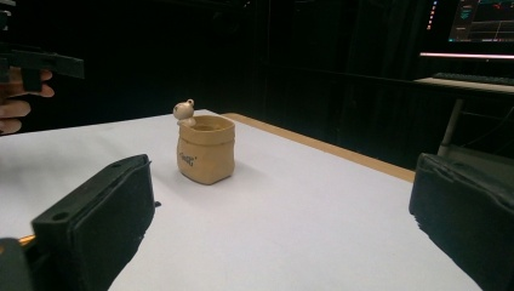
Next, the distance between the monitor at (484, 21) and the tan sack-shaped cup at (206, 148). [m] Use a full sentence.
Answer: The tan sack-shaped cup at (206, 148) lies at a distance from the monitor at (484, 21) of about 1.555 meters.
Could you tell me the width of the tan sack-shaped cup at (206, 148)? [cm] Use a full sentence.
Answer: The tan sack-shaped cup at (206, 148) has a width of 7.7 centimeters.
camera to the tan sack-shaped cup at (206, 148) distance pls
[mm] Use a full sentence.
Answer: The tan sack-shaped cup at (206, 148) sits 337 millimeters from the camera.
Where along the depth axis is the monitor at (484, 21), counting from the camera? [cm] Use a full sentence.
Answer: The monitor at (484, 21) sits 122.9 centimeters from the camera.
